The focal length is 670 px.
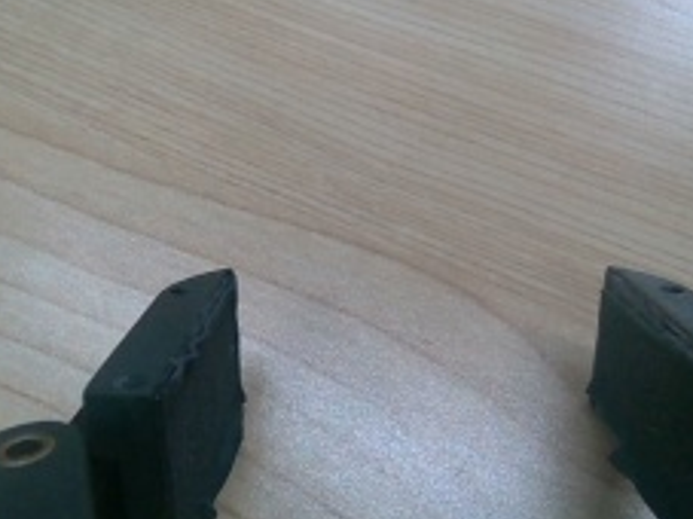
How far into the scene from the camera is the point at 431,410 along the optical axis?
104mm

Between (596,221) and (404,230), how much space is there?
0.119 feet

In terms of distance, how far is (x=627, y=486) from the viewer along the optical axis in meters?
0.097

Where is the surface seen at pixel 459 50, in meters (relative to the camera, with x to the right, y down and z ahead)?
(0.026, -0.047, 0.150)

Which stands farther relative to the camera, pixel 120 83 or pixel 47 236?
pixel 120 83

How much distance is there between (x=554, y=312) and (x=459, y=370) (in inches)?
0.79

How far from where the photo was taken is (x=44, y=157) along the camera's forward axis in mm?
135

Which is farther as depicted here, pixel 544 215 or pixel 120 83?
pixel 120 83

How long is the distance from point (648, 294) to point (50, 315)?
95mm

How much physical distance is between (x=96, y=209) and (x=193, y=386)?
0.069 metres

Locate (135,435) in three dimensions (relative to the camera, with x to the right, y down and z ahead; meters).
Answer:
(-0.020, 0.017, 0.063)

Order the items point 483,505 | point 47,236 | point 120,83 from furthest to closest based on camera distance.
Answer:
point 120,83, point 47,236, point 483,505

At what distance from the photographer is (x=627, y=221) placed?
4.86 inches

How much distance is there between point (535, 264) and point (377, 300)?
3.0 centimetres

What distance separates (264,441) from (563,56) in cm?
10.6

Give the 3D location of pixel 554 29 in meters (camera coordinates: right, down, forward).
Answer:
(0.048, -0.053, 0.153)

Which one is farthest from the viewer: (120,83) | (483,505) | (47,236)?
(120,83)

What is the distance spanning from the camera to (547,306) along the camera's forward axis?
4.49 inches

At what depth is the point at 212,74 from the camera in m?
0.147

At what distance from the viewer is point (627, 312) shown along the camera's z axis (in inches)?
3.18

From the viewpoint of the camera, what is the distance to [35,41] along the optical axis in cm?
15.4

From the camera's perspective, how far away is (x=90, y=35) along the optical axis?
0.510ft

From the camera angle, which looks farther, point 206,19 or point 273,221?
point 206,19
